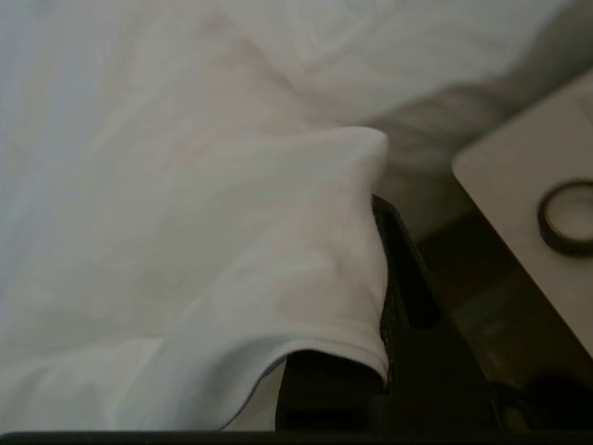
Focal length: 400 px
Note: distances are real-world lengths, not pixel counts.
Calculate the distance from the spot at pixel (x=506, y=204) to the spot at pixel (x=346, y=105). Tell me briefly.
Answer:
roughly 181mm
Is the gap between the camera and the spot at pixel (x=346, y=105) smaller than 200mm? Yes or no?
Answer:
No
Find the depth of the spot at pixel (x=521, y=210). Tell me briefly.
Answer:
306mm.
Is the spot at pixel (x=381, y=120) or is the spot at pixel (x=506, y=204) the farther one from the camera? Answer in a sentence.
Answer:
It would be the spot at pixel (x=381, y=120).
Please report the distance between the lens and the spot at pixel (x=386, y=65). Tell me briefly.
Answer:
Roughly 385mm.
